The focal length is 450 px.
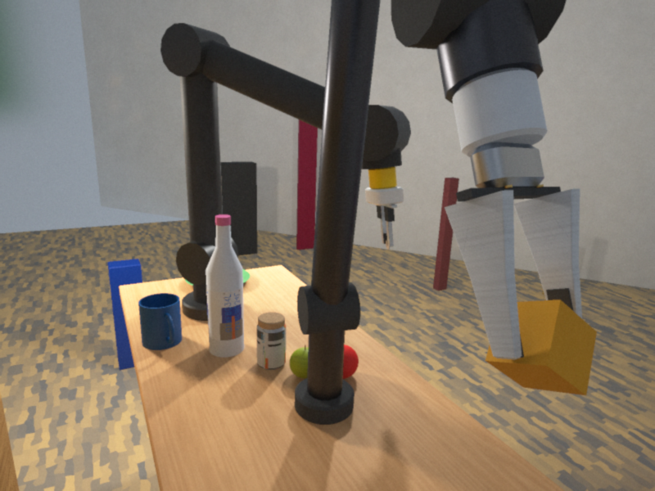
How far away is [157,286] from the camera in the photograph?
1345 mm

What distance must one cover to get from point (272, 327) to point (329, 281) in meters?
0.25

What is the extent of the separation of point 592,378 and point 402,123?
213.7cm

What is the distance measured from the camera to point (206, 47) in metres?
0.97

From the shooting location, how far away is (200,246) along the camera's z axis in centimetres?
108.4

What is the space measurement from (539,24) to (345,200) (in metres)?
0.38

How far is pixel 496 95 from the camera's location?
0.28m

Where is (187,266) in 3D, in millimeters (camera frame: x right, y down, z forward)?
(-344, 52, 1113)

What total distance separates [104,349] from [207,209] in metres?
1.79

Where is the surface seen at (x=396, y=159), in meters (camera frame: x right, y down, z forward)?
(0.139, -0.171, 0.903)

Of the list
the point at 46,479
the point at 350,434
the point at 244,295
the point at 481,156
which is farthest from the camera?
the point at 46,479

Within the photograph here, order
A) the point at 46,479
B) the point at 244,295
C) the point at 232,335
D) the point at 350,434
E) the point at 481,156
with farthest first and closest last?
the point at 46,479
the point at 244,295
the point at 232,335
the point at 350,434
the point at 481,156

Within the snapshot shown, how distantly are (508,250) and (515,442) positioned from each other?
6.309 feet

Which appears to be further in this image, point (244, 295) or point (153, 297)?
point (244, 295)

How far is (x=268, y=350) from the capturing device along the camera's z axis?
907mm

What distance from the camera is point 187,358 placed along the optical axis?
96.0cm

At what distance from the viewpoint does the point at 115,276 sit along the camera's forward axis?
2.15m

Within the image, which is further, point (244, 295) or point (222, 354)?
point (244, 295)

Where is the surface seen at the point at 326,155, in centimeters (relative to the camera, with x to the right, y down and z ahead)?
(-0.2, -12.6, 63.3)

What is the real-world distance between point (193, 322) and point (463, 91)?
0.97 m

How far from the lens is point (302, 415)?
776mm

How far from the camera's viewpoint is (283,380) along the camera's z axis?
89.3cm

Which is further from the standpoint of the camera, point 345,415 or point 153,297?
point 153,297
